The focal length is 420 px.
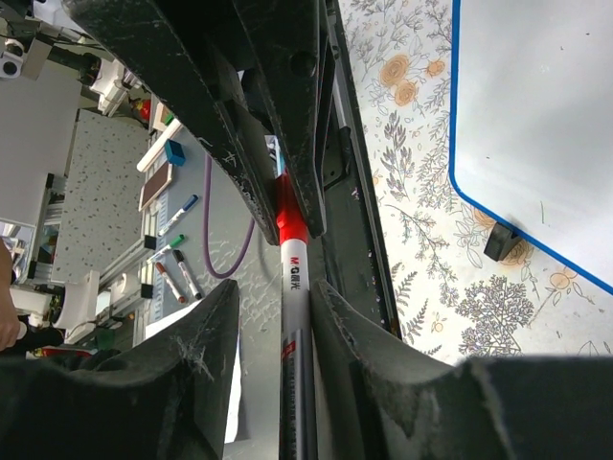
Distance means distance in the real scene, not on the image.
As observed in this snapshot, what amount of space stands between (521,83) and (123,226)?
2302 millimetres

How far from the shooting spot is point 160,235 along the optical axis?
831 mm

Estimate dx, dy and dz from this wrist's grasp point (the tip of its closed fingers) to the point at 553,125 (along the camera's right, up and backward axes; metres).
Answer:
(0.155, 0.081, -0.103)

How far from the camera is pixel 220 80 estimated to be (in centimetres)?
13.2

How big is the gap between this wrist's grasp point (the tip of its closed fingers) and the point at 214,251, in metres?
0.538

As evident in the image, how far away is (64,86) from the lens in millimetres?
2371

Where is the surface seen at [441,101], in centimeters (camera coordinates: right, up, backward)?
(13.6, 13.1, -43.4)

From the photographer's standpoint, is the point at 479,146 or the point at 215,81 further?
the point at 479,146

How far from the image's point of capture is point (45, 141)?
7.256 ft

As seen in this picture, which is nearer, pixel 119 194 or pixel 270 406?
pixel 270 406

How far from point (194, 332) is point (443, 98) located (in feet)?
1.344

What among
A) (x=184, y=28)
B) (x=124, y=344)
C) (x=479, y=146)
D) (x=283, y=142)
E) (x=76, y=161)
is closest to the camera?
(x=184, y=28)

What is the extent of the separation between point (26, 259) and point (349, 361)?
237.2 cm

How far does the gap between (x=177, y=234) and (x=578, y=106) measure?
2.225 ft

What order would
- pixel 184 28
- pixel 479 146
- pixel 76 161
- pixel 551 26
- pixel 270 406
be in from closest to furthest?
pixel 184 28 → pixel 551 26 → pixel 479 146 → pixel 270 406 → pixel 76 161

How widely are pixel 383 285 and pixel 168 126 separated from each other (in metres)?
0.679

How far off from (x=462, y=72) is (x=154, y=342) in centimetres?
28.2

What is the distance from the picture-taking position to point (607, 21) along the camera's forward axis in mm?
201

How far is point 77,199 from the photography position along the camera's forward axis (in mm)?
2150

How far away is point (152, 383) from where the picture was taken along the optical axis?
4.8 centimetres

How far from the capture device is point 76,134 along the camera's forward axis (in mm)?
2301

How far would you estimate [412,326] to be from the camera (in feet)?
1.289

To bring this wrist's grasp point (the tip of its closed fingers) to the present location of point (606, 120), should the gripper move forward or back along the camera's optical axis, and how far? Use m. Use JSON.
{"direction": "forward", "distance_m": 0.075}

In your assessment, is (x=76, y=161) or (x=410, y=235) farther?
(x=76, y=161)

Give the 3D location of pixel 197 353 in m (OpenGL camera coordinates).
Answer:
(-0.021, -0.024, -0.079)

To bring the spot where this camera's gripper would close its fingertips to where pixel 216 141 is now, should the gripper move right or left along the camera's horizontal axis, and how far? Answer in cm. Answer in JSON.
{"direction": "left", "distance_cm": 1.9}

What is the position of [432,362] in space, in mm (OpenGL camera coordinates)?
(23, -24, -78)
